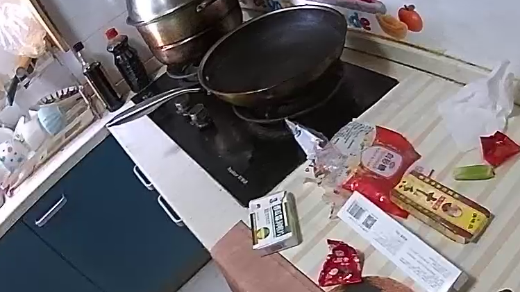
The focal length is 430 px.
**Question:** Suppose two grippers wait at opposite side edges of the image. Which one, left or right, has the shorter reach to the crumpled white tissue?
**Answer:** Right

**Question:** To push the yellow box at pixel (440, 204) aside, should the gripper travel along the right or left part of the frame?
**Answer:** Right

**Question:** With columns numbered from the left edge, is the column shift that would bring the crumpled white tissue to the centre positive or negative?
**Answer:** Negative

